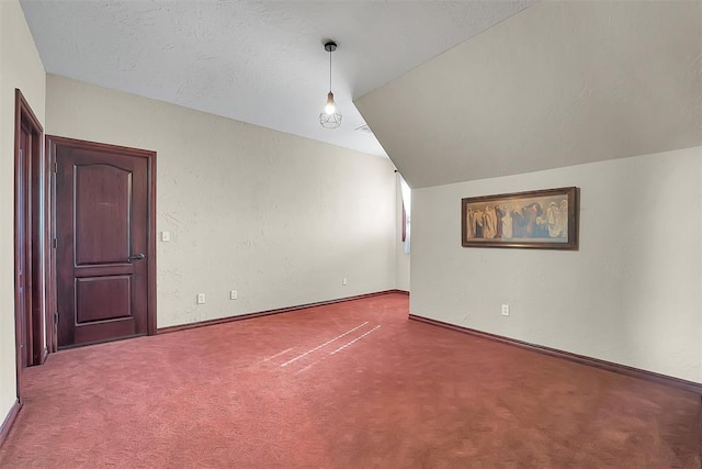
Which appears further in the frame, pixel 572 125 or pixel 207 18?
pixel 572 125

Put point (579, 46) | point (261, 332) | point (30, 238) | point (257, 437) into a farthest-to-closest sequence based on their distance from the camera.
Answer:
point (261, 332), point (30, 238), point (579, 46), point (257, 437)

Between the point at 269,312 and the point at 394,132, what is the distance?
9.71 feet

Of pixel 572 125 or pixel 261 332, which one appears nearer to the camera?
pixel 572 125

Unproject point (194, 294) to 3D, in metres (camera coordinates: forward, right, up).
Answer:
(4.27, -1.90, -0.73)

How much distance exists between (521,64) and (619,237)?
1662 mm

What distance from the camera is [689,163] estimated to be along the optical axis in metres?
2.62

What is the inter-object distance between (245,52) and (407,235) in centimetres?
448

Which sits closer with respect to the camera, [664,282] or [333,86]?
[664,282]

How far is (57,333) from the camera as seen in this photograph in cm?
341

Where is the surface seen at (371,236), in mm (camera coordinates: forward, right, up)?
(6414, 372, -40)

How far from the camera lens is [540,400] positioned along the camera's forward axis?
2.43 metres

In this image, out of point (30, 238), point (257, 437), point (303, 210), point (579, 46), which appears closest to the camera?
point (257, 437)

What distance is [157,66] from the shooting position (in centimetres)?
321

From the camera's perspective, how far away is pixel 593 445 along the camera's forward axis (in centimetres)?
192

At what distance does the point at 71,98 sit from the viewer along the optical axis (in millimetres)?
3461

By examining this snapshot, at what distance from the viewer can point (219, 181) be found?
448 centimetres

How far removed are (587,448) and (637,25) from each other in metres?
2.53

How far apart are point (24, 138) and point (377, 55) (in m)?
3.03

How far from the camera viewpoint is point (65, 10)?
244cm

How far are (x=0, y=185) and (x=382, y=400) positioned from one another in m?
2.65

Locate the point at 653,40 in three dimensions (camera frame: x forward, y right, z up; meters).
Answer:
(2.21, 1.91, 1.23)

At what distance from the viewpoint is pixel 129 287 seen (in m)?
3.83
